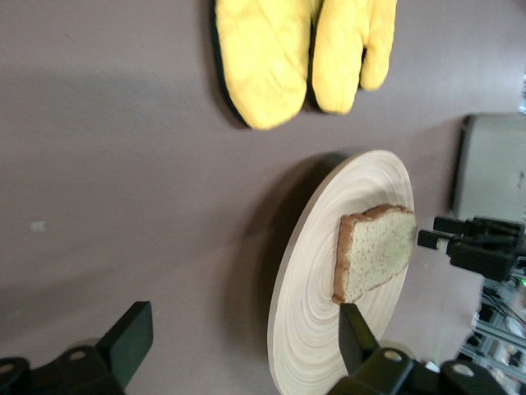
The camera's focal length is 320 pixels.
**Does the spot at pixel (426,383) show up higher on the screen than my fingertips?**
No

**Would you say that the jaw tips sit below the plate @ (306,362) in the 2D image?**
No

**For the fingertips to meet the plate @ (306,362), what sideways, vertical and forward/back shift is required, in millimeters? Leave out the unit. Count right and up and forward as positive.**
(54, -130, 172)

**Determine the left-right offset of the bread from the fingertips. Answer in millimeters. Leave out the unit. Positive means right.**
148

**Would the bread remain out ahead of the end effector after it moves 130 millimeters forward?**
Yes

